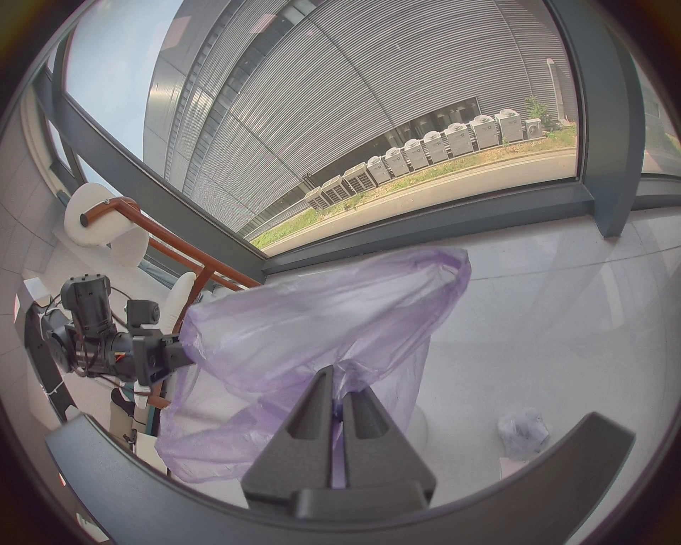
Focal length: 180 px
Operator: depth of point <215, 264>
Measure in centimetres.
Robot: roughly 40.8cm
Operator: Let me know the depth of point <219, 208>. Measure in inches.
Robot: roughly 30.6in
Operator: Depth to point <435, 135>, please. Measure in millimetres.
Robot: roughly 354mm
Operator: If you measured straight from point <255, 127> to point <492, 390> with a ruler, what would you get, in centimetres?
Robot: roughly 83.2cm
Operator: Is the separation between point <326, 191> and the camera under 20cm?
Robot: no
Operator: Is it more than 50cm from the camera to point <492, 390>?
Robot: no
